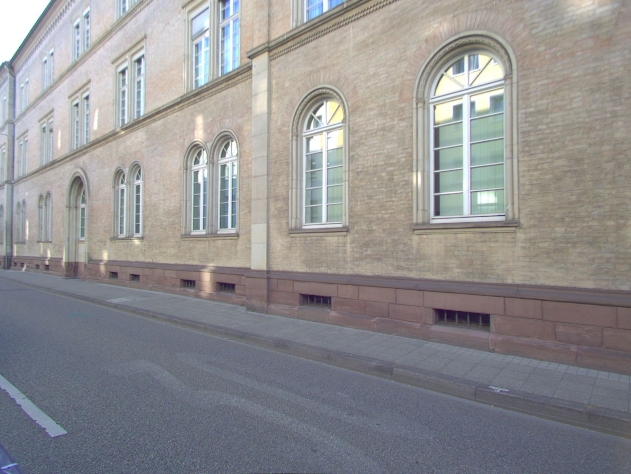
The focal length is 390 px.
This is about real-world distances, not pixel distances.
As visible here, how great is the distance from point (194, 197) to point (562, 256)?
969cm

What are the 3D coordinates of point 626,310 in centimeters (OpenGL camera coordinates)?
(360, -83, -483)

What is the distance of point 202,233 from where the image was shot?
37.5 ft

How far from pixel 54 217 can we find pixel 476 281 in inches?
854

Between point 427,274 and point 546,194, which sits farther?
point 427,274

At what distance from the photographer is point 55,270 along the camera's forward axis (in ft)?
64.5

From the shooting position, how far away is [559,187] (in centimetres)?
532

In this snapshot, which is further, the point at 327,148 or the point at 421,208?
the point at 327,148

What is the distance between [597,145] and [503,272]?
1908 mm

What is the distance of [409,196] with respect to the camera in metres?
6.69

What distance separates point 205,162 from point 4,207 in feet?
79.2

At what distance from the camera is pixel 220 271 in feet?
33.9

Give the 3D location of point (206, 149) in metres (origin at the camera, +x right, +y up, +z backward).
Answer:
(-3.12, 2.42, -11.04)

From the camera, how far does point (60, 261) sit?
1900cm

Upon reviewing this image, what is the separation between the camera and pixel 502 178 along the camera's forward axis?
6.45 meters

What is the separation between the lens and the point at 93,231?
54.0ft

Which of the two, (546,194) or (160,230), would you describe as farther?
(160,230)

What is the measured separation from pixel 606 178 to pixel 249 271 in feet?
23.3

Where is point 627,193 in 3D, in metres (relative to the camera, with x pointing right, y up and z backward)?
(3.70, 0.50, -4.95)

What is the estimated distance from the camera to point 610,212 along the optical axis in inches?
200

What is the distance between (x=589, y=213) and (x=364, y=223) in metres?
3.28

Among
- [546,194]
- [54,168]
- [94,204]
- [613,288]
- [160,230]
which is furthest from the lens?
[54,168]

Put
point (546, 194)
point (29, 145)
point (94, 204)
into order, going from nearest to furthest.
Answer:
point (546, 194) < point (94, 204) < point (29, 145)
